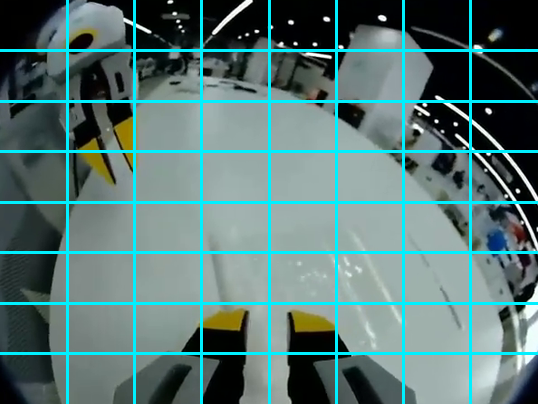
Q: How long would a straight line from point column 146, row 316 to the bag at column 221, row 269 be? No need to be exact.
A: 8 cm
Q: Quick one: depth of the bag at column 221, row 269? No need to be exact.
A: 17 cm
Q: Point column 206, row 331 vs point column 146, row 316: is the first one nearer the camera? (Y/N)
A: Y
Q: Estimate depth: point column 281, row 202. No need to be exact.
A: 27 cm
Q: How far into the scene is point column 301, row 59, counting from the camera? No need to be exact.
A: 414 cm
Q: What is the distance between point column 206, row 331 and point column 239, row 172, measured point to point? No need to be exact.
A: 25 cm
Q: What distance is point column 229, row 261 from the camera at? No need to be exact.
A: 18 cm
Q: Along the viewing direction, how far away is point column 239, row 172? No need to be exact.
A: 30 cm
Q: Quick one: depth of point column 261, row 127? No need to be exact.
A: 51 cm
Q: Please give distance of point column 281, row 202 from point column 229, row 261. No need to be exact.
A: 13 cm
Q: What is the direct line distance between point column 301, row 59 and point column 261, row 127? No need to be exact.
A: 530 cm
